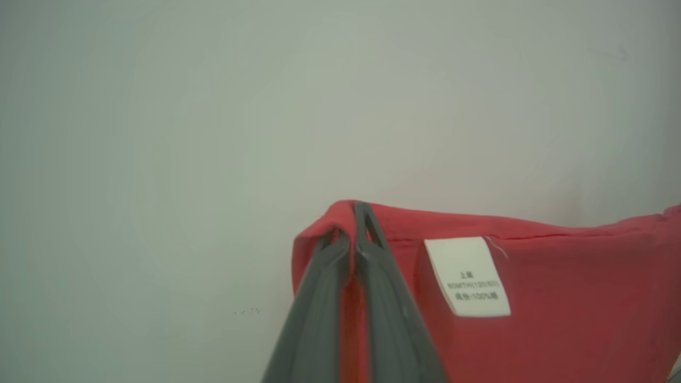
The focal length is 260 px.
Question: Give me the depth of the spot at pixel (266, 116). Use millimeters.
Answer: 261 mm

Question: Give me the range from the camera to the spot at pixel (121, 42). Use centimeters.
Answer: 22.1 cm

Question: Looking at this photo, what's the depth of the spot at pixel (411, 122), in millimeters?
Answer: 324 mm

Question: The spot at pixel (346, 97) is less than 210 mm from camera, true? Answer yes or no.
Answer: no

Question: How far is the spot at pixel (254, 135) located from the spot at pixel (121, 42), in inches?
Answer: 5.6 in

